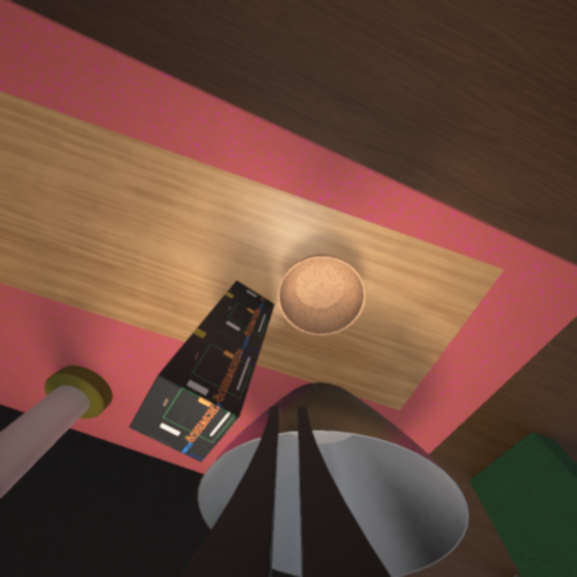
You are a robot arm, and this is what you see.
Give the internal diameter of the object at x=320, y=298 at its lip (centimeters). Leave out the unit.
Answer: 8.4
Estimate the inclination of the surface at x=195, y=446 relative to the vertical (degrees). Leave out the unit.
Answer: 90
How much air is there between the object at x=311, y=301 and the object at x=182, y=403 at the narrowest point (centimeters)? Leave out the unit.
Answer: 1.4
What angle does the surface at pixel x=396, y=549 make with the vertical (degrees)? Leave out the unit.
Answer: 24
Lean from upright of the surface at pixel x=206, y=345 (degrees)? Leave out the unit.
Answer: 0
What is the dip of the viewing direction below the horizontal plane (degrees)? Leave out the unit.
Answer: 67
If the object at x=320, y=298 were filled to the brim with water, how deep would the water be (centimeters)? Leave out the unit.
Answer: 3.1
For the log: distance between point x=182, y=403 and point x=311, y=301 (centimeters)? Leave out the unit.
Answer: 17.0
